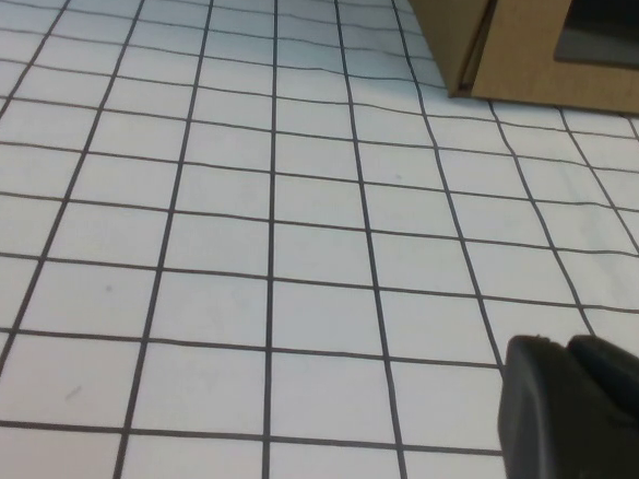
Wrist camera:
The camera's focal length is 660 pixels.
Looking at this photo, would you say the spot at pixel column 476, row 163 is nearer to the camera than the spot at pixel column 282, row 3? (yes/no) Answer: Yes
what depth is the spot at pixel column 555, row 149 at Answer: 41 cm
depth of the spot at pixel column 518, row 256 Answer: 32 cm
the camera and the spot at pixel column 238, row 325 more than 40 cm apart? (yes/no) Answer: No
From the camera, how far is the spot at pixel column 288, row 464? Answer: 22 cm
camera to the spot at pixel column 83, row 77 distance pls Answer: 38 cm
